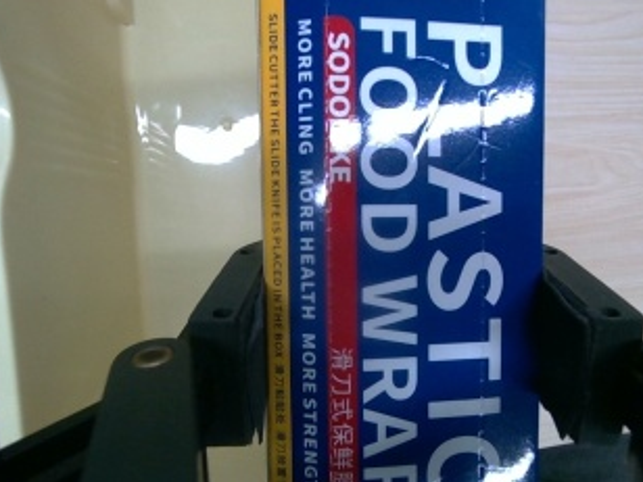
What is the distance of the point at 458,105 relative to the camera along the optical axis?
0.271 ft

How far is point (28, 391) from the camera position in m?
0.202

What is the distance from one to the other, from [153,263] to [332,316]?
290 mm

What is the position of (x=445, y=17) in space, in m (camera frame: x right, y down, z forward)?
(0.023, -0.041, 0.081)

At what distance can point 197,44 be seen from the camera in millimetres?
336

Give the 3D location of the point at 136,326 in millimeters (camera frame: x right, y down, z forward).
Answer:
(-132, 62, 332)

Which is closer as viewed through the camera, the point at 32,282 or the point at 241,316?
the point at 241,316

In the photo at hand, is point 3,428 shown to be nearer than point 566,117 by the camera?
Yes

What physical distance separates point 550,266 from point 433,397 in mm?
35

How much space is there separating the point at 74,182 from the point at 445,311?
0.237 meters

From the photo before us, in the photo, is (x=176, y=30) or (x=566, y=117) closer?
(x=176, y=30)

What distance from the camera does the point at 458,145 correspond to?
83 mm

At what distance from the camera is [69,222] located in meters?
0.249

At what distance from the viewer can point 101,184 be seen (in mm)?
290

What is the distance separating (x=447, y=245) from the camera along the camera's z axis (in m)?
0.084

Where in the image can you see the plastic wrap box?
(408, 245)

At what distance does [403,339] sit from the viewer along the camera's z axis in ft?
0.274

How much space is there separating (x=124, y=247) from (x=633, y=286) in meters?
0.426
